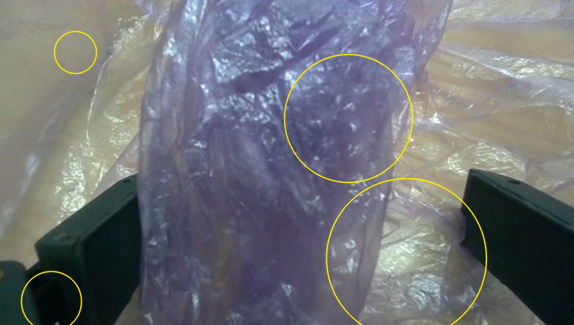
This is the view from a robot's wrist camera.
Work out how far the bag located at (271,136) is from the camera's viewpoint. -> About 64 mm.
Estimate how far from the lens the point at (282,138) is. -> About 65 mm.
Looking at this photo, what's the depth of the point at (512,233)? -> About 70 mm.
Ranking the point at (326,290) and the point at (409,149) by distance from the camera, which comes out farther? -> The point at (409,149).
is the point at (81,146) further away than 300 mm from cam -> No.
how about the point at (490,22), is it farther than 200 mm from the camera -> No.
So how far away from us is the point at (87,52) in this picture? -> About 135 mm.
